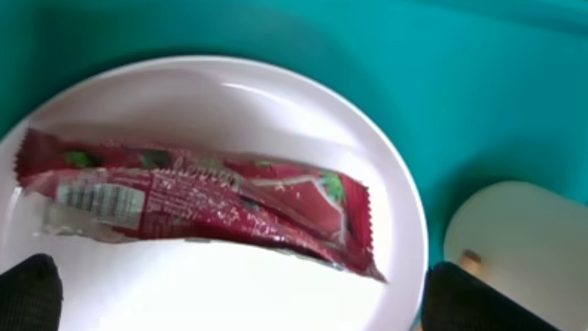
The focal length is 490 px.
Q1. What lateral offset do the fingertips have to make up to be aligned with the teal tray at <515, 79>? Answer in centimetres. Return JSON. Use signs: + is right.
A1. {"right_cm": 11.8}

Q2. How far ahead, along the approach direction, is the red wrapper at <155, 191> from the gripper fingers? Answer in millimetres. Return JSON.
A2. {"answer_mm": 60}

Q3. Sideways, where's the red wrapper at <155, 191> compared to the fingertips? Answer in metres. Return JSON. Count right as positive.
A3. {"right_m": -0.028}

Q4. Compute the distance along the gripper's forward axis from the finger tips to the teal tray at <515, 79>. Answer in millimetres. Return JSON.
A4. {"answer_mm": 122}

